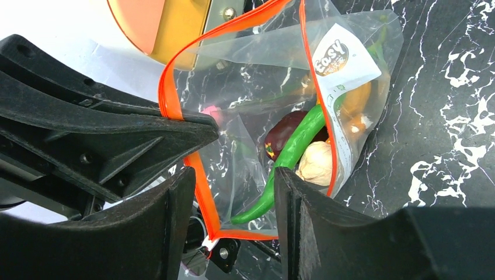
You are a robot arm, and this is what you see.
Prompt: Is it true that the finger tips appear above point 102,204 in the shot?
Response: yep

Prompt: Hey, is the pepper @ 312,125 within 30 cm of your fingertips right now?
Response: yep

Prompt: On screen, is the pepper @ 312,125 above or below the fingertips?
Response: above

